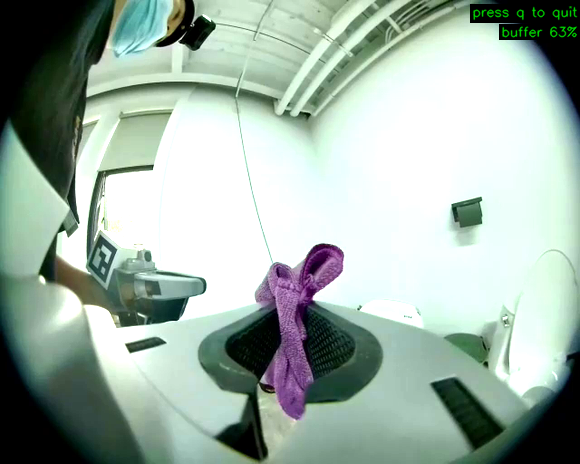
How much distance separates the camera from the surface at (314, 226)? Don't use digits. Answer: fifty-one inches
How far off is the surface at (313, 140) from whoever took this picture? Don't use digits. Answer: sixty inches
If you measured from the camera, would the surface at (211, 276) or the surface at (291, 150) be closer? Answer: the surface at (211, 276)
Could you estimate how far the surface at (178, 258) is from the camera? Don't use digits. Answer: twenty-eight inches
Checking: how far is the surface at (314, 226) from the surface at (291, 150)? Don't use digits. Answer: thirty-three inches
